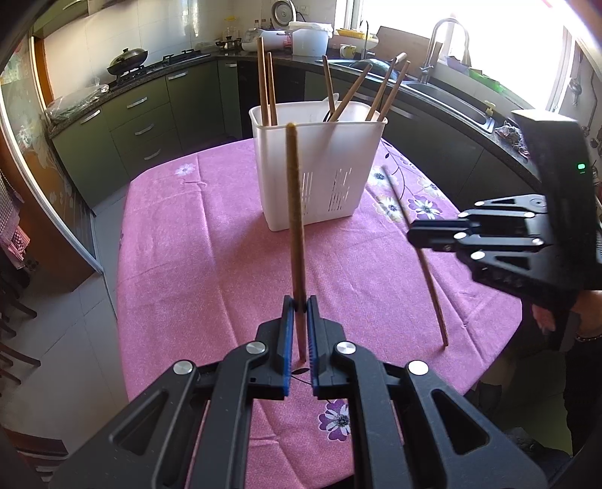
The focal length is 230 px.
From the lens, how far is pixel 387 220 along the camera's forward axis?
34.1 cm

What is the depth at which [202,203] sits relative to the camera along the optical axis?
348 mm

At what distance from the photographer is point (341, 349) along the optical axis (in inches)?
3.12

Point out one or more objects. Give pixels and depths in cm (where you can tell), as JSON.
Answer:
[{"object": "sink counter", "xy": [451, 98], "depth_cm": 74.7}, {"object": "chopstick", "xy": [294, 210]}, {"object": "white slotted utensil holder", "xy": [320, 165], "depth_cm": 24.1}]

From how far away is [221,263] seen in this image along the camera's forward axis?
285 millimetres

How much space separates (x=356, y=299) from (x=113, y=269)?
1.39 metres

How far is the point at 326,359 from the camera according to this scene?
78mm

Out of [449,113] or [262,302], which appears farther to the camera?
[449,113]

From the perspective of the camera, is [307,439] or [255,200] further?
[255,200]

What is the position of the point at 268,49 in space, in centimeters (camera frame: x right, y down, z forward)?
(-18.8, -122.5, 103.9)

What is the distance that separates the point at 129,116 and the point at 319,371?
5.666 ft

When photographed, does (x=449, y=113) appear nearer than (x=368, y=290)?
No

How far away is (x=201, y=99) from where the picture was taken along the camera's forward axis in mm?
1348

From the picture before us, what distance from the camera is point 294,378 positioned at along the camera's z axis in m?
0.21

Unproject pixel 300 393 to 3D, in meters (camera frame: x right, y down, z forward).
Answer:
(0.002, 0.149, 0.201)

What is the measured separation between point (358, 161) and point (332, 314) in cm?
17.9

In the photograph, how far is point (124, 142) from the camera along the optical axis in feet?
3.69

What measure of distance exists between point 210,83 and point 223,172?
58.35 inches
